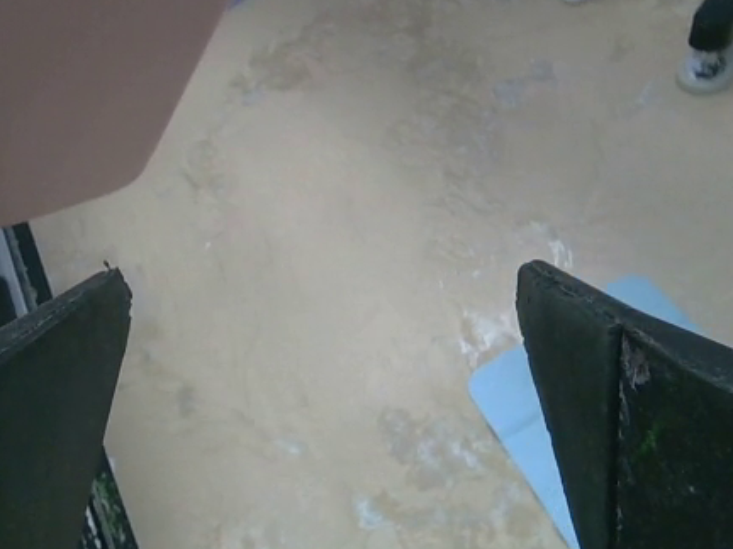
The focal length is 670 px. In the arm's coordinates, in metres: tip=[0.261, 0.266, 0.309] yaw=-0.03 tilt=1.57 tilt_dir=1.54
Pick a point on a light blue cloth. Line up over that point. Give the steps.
Light blue cloth: pixel (503, 387)
Spot straight below the gripper: (501, 543)
Offset right in the picture: about 0.016 m
Offset up in the picture: about 0.089 m
Picture right, in the arm's axes = (cos(yaw), sin(yaw)) = (cos(-0.03), sin(-0.03)) = (1.000, -0.030)
Picture up, in the arm's axes = (-sin(yaw), cos(yaw)) = (0.030, 1.000)
Move = offset right * picture right + offset up * picture up = 0.016 * (1.000, -0.030) + 0.089 * (0.030, 1.000) = (0.019, 0.089) m
Goal = tip + move = (0.261, 0.266) + (0.019, 0.089) = (0.280, 0.355) m
Distance to move = sqrt(0.019^2 + 0.089^2) = 0.091 m
Already lined up (within 0.02 m)? 0.091 >= 0.02, so no
